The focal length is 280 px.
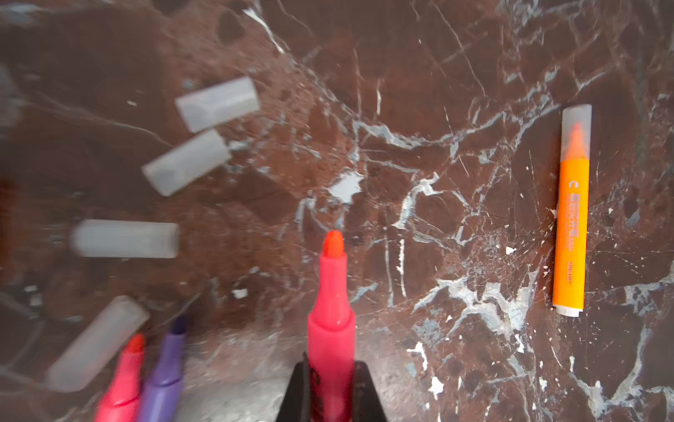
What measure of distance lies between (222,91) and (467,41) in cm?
16.0

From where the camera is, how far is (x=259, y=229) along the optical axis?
5.80 inches

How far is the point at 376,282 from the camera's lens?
0.163m

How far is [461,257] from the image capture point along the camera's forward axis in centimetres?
17.9

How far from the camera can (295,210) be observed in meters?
0.153

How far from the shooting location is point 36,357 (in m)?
0.119

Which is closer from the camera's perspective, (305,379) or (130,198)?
(305,379)

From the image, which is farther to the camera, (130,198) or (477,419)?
(477,419)

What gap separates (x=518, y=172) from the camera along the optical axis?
0.195m

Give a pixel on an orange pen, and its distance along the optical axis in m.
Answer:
[571, 212], 0.191 m

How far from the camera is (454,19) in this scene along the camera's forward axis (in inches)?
7.44

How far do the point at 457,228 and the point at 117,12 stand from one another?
21.3 cm

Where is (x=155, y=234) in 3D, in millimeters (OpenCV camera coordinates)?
(-83, 10, 127)

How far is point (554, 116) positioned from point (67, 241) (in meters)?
0.301

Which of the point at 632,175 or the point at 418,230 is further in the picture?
the point at 632,175

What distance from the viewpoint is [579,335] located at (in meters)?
0.201

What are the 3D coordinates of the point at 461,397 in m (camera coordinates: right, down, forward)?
(0.077, 0.108, 0.173)

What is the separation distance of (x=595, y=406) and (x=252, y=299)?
25.2 centimetres

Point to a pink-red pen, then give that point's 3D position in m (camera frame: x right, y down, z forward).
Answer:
[331,300], at (-0.002, 0.024, 0.079)
